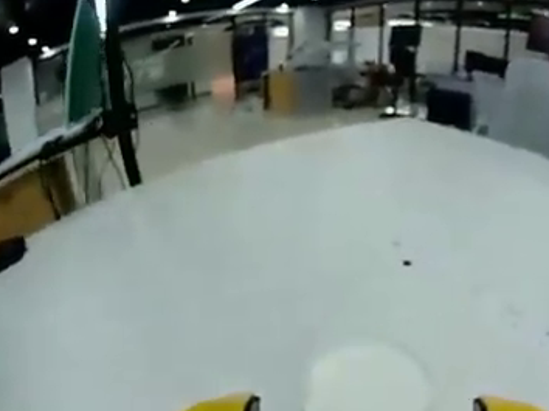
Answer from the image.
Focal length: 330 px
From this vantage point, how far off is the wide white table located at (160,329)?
Measured from the camera, the wide white table located at (160,329) is 262 mm away.
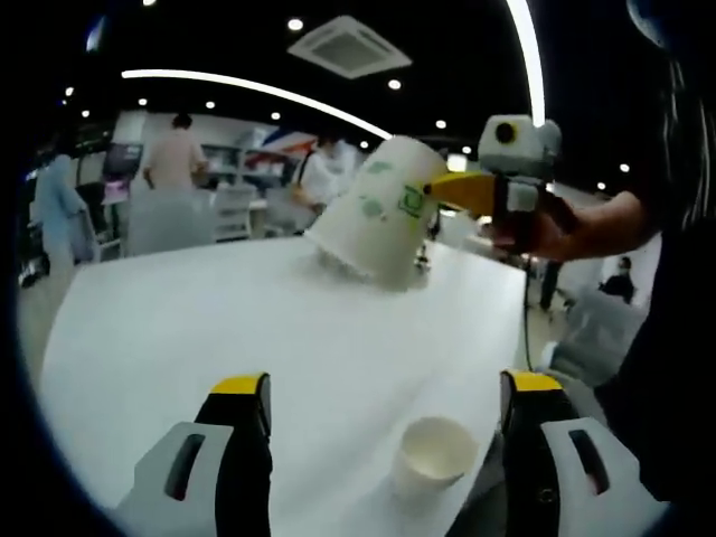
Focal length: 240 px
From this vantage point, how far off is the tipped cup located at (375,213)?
Measured from the camera, the tipped cup located at (375,213) is 121 mm away.
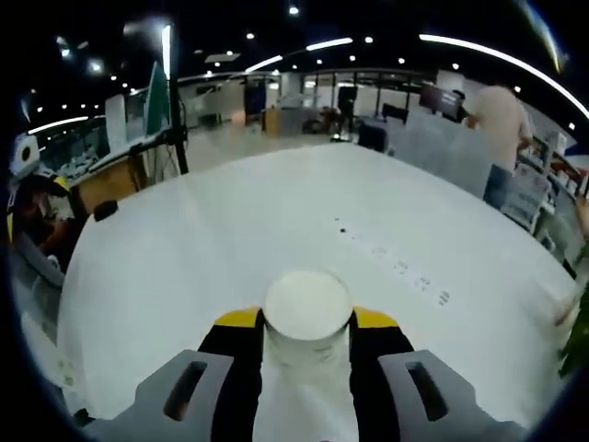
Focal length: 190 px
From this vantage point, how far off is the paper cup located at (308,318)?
Measured from the camera, the paper cup located at (308,318) is 93 mm away.
